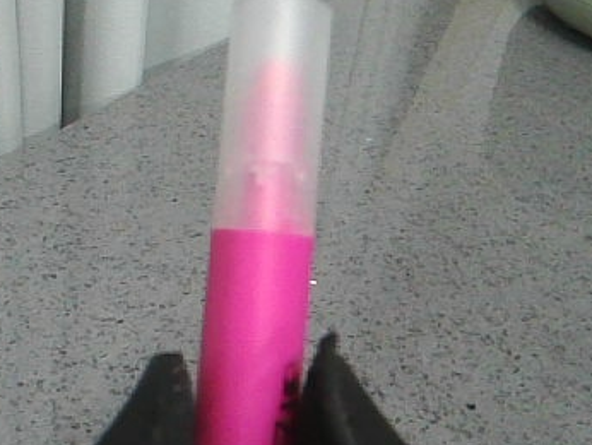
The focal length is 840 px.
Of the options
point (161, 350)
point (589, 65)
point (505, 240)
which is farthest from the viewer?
point (589, 65)

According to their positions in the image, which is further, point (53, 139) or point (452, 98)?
point (452, 98)

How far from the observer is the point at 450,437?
1.044ft

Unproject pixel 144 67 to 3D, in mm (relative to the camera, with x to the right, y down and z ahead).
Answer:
(-96, -98, 527)

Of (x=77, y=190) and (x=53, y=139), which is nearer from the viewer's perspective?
(x=77, y=190)

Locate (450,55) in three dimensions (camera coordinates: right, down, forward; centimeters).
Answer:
(11.0, -11.9, 60.4)

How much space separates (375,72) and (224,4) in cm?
11.6

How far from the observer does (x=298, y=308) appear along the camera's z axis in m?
0.113

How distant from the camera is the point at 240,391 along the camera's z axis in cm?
10.8

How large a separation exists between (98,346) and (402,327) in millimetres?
127

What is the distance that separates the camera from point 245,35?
11.8cm

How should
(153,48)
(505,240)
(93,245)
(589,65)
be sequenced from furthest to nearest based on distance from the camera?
(589,65) → (153,48) → (505,240) → (93,245)

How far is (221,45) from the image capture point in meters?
0.566

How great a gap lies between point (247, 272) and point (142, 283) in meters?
0.256

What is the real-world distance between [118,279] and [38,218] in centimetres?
5.6

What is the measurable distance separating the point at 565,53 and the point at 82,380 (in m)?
0.470

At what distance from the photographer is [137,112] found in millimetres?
473

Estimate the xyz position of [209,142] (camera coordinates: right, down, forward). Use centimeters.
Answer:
(-4.7, -4.4, 45.7)

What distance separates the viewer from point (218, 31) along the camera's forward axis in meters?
0.585

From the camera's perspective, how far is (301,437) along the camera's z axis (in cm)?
10.4

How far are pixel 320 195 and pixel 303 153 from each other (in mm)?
317

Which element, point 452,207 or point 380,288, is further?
point 452,207

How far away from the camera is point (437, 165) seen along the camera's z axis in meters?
0.476
